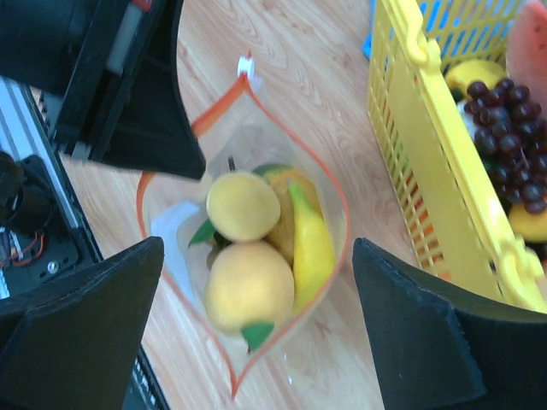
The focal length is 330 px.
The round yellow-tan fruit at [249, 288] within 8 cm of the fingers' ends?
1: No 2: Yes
1
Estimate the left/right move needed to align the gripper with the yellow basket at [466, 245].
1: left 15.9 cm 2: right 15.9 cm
2
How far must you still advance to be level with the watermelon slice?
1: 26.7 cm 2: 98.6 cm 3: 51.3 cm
1
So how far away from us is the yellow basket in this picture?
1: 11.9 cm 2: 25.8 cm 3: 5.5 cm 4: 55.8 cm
2
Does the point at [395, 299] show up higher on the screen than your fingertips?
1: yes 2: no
2
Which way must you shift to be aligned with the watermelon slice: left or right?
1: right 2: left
1
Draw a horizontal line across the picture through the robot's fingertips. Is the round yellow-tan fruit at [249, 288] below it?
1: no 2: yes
2
